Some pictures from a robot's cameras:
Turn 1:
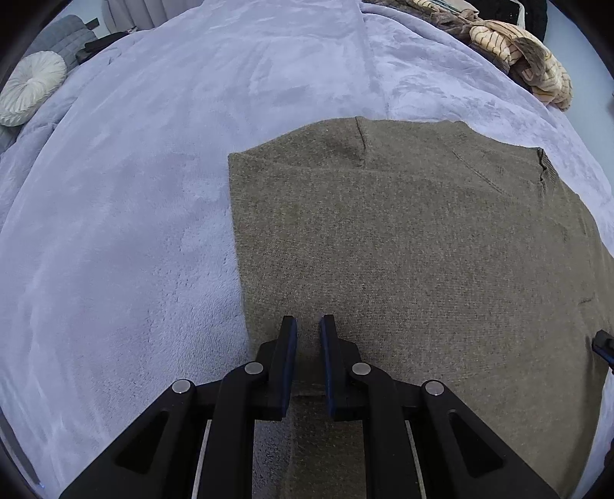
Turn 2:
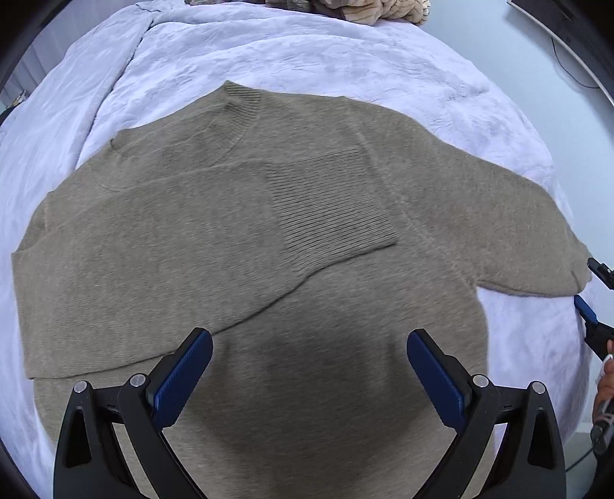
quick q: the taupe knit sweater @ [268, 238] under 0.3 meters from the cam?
Yes
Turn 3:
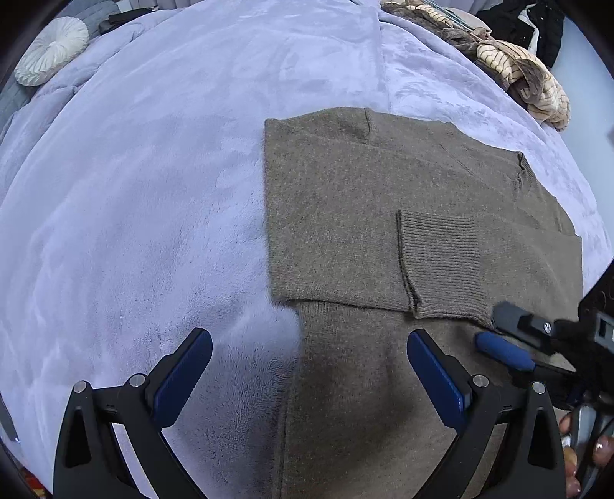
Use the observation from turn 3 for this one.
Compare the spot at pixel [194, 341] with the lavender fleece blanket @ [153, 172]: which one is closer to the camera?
The spot at pixel [194, 341]
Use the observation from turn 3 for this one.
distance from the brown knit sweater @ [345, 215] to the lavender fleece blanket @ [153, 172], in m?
About 0.158 meters
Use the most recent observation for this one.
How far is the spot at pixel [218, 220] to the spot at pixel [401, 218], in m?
About 0.133 meters
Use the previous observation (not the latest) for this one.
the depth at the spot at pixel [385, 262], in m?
About 0.157 meters
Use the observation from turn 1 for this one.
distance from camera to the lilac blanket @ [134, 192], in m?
About 0.136 meters
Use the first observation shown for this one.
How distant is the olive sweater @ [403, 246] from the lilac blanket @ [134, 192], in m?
About 0.190 meters
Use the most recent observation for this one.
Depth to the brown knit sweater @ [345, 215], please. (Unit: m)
About 0.162 meters
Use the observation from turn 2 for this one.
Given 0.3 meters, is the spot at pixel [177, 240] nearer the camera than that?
Yes
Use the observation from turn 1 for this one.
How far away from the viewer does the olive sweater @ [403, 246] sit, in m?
About 0.132 meters
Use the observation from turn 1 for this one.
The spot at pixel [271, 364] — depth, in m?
About 0.082 meters
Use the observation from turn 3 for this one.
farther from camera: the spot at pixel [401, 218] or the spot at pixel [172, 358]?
The spot at pixel [401, 218]
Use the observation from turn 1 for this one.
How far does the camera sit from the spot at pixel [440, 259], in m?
About 0.129 meters
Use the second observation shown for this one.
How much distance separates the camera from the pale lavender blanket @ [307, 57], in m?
About 0.195 meters
